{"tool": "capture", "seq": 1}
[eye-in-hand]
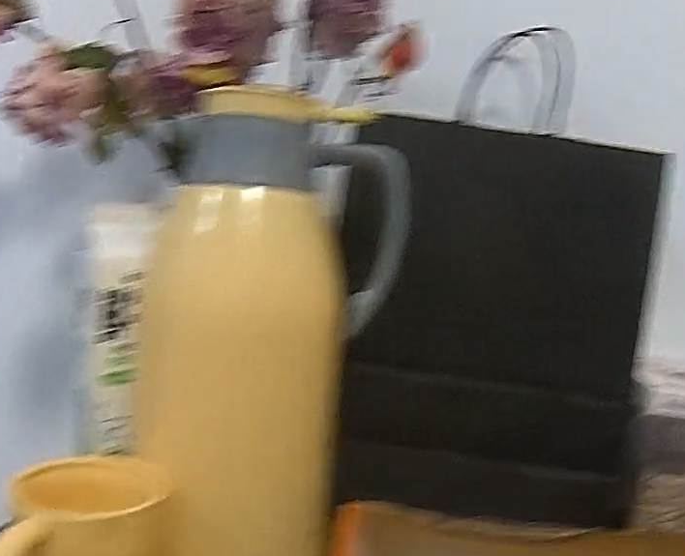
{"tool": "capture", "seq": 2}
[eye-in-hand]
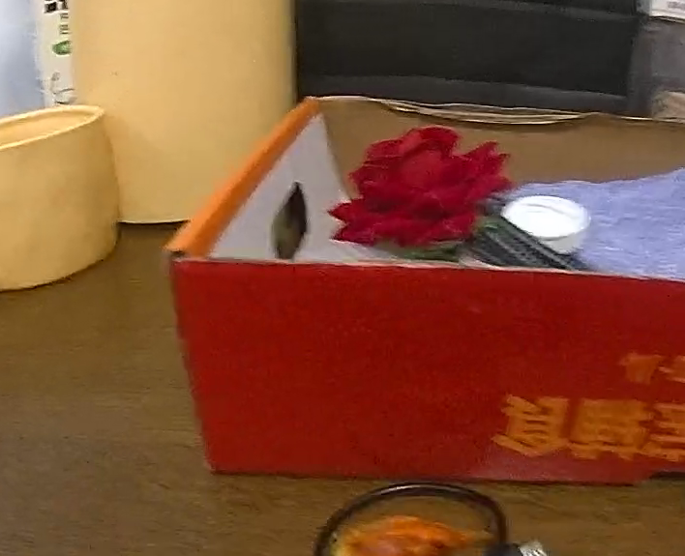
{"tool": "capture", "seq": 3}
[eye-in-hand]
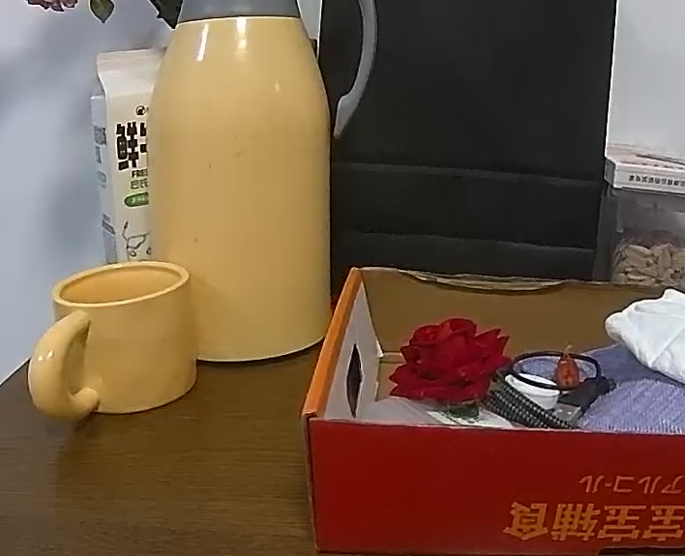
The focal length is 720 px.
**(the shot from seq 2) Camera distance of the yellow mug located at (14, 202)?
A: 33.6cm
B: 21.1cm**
A

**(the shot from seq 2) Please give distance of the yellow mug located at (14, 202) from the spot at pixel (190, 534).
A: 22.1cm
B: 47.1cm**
A

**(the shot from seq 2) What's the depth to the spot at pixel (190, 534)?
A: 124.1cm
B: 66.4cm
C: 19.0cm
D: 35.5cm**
C

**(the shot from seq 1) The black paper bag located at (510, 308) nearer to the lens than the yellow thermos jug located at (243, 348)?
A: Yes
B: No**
B

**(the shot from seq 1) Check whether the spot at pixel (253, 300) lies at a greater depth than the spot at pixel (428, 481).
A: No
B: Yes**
A

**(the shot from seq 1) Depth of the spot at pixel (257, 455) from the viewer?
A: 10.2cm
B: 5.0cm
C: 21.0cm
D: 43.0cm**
D

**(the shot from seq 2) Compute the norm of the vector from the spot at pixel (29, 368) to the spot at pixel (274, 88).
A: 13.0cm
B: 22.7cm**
B

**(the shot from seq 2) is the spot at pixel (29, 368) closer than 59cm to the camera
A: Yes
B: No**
A

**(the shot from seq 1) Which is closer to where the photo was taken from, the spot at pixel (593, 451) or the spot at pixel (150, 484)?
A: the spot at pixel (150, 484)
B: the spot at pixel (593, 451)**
A

